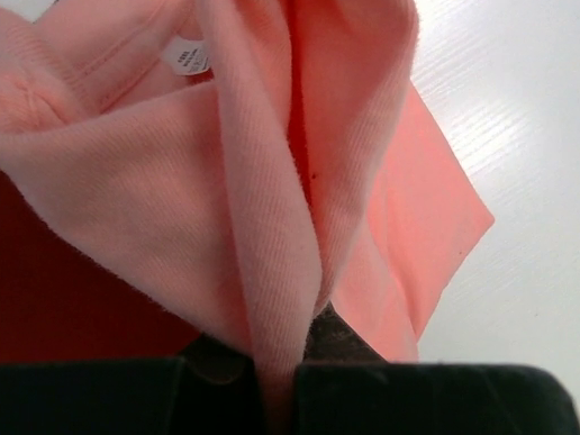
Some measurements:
Query: Can you tell me which is farther away, the point at <123, 46> or the point at <187, 118>?
Result: The point at <123, 46>
Query: Can you tell me which is farther away, the pink shirt at <284, 179> or the point at <514, 288>?
Result: The point at <514, 288>
Query: Can you tell me which is farther away, the point at <520, 9> or the point at <161, 46>?
Result: The point at <520, 9>
Query: What distance is there between the point at <515, 143> and the pink shirt at <284, 179>, in cm? Roughly is fine. Don't use digits.
Result: Twenty-eight centimetres
Query: distance camera the point at <488, 252>
Give it in cm. Roughly is fine. Don't use digits.
Result: Thirty-two centimetres
Query: Camera distance of the point at <515, 143>, in cm? Roughly is fine. Don't use digits.
Result: Thirty-one centimetres
